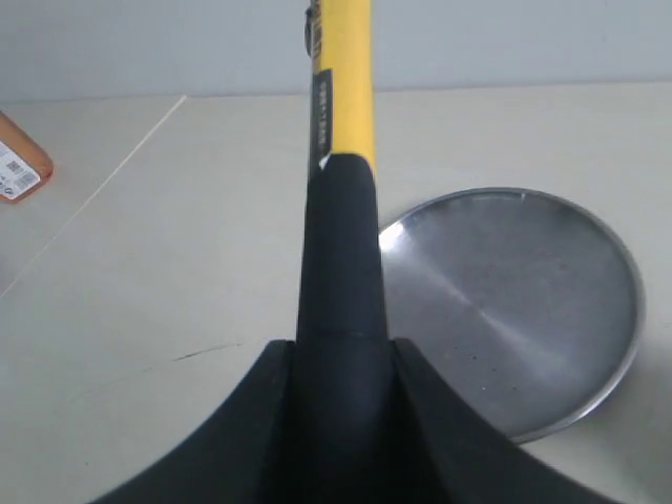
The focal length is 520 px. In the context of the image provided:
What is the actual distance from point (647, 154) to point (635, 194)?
0.043 meters

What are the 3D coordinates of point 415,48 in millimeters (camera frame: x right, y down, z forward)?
(85, -193, 547)

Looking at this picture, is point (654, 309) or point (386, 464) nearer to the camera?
point (386, 464)

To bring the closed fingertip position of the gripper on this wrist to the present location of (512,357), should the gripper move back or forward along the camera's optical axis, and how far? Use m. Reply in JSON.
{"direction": "forward", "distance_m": 0.214}

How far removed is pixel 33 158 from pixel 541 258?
2.590 ft

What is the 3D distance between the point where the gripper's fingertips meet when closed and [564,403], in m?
0.223

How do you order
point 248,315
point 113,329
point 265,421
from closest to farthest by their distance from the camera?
1. point 265,421
2. point 248,315
3. point 113,329

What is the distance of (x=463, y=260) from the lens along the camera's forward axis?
1.301 feet

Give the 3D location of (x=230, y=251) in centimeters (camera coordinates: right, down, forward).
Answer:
(-10.6, 2.0, 53.0)

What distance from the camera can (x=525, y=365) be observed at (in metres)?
0.327

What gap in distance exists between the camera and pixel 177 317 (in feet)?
1.630

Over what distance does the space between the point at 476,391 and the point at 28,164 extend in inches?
30.90

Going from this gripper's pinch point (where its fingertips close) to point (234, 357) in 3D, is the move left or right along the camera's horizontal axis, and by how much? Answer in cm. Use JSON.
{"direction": "left", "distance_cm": 8.5}

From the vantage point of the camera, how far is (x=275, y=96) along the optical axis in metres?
0.715

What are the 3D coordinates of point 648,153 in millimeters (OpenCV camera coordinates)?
(239, -59, 397)

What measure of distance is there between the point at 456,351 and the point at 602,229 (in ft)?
0.419

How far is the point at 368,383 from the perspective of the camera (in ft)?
0.288

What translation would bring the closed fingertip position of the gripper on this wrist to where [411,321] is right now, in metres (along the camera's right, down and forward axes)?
(0.055, 0.032, 0.258)

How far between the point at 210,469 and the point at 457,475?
0.104ft

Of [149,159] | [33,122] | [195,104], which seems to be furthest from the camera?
[33,122]

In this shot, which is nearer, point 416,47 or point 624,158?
point 624,158

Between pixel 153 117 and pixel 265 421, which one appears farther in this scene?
pixel 153 117

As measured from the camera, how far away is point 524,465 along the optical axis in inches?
2.71

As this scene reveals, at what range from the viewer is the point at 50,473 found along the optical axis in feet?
1.434

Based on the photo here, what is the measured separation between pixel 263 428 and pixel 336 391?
14mm

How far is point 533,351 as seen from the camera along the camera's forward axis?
13.02 inches

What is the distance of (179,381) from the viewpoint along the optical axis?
1.449ft
